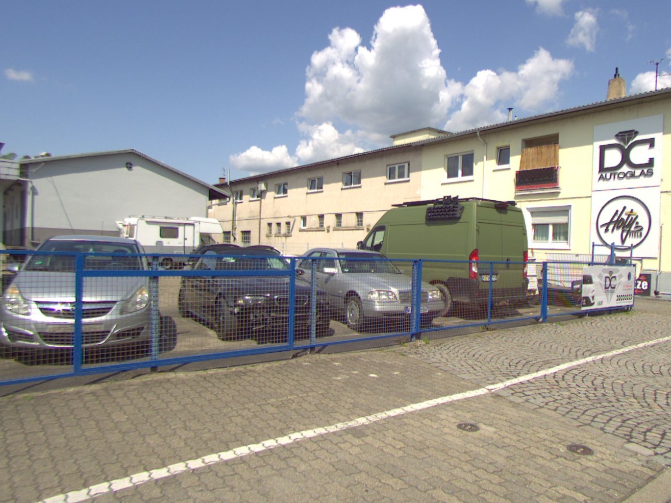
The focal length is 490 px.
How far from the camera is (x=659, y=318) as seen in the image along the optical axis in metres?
11.2

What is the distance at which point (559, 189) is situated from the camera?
788 inches

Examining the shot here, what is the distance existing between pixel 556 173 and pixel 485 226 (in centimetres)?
1184

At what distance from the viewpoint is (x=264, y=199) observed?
40429 mm

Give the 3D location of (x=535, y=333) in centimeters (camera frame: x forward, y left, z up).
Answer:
(845, -358, -141)

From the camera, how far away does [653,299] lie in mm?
16249

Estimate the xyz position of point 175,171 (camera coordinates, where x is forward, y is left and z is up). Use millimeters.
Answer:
(34077, 10842, 5252)

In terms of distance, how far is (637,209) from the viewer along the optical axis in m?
17.6

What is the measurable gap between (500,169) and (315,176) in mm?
15367

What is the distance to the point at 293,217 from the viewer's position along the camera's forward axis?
36.8 meters

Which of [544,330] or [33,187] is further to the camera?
[33,187]

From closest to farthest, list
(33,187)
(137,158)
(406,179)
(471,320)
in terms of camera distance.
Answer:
(471,320)
(406,179)
(33,187)
(137,158)

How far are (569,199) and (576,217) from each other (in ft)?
2.63

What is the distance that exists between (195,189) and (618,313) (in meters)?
29.4

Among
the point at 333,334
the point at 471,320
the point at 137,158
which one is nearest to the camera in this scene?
the point at 333,334

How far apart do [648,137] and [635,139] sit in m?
0.49

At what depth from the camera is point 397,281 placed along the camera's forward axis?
28.0 ft

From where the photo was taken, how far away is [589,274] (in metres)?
11.0

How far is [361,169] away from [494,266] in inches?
831

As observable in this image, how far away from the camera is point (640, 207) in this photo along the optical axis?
17.5 m

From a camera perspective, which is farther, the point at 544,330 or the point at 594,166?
the point at 594,166

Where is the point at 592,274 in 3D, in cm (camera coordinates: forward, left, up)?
(1113, -608, -53)

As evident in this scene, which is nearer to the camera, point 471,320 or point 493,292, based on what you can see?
point 493,292
